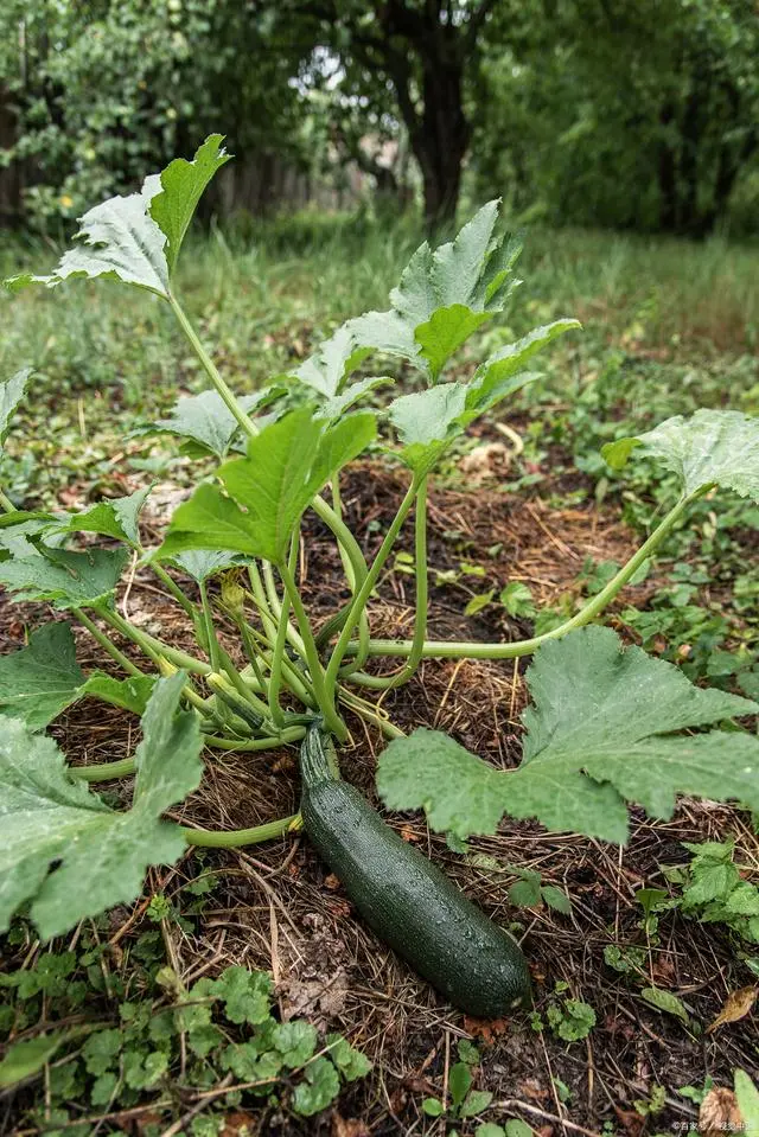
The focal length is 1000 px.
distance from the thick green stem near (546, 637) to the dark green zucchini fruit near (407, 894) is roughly 0.235 m
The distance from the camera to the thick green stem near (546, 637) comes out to 0.832 m.
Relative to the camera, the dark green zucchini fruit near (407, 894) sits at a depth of 0.752 m.
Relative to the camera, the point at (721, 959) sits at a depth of 0.793 m.
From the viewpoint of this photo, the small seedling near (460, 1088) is 0.689 m away.
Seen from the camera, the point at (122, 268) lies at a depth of 0.854 m.
